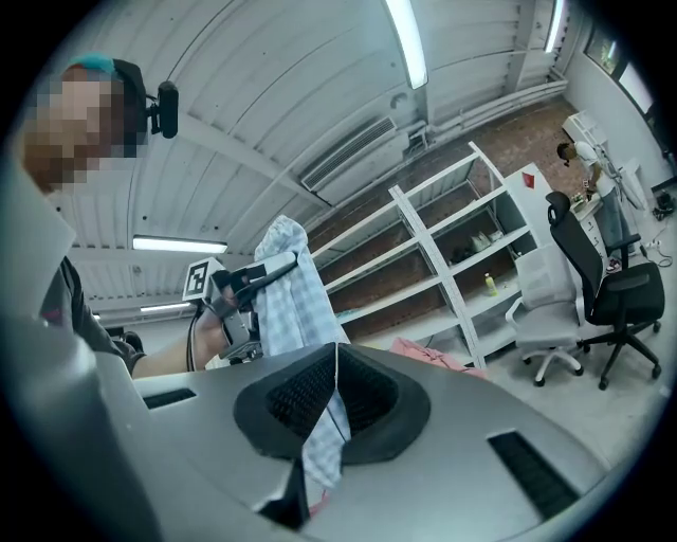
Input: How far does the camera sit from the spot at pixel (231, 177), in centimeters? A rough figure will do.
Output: 146cm, roughly.
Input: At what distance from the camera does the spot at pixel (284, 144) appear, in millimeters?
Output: Maybe 1420mm.
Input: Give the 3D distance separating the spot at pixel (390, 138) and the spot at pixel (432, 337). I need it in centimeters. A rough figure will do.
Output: Looks like 252cm.
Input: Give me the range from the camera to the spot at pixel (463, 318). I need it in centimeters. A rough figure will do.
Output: Approximately 119cm.
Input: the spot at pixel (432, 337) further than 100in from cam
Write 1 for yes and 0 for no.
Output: 0
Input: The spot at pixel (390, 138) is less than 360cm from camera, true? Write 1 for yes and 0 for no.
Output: 1
